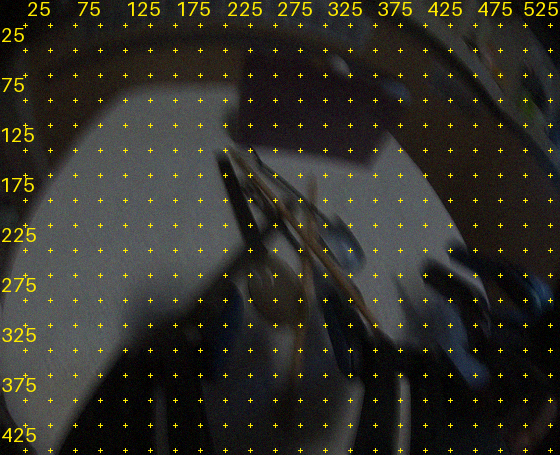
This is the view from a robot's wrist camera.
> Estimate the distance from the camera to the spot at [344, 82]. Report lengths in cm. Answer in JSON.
{"result_cm": 15.6}
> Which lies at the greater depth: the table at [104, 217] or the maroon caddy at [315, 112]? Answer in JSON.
{"result": "maroon caddy"}
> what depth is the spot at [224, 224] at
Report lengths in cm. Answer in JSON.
{"result_cm": 15.2}
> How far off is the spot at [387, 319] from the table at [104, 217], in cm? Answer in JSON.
{"result_cm": 22.9}
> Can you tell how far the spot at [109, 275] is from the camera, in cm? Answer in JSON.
{"result_cm": 10.6}
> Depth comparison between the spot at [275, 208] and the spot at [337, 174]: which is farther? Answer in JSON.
{"result": "spot at [337, 174]"}
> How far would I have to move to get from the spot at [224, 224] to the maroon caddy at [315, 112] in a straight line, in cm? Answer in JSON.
{"result_cm": 13.9}
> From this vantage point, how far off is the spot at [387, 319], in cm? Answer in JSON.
{"result_cm": 13.7}
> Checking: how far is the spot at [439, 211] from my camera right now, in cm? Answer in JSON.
{"result_cm": 25.3}
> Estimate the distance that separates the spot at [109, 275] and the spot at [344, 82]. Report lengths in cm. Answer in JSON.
{"result_cm": 24.5}
